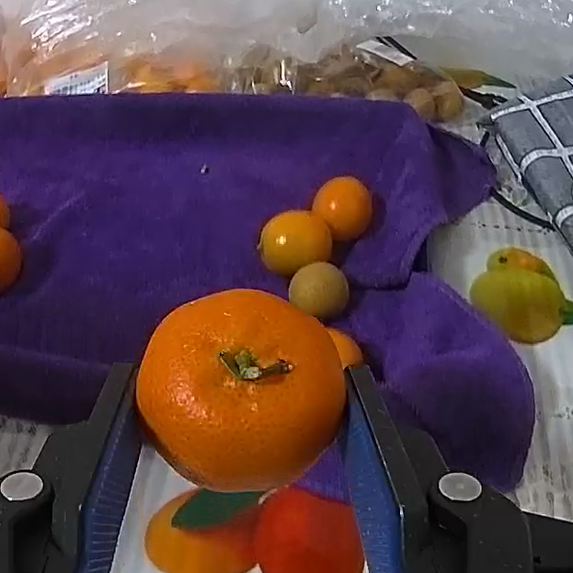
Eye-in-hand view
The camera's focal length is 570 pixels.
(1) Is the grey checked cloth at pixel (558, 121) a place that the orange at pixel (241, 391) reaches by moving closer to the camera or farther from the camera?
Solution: farther
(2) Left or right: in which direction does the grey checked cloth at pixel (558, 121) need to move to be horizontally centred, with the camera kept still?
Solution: left
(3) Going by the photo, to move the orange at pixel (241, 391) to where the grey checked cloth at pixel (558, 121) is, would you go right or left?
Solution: right
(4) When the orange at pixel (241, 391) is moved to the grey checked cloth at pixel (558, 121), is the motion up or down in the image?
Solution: up
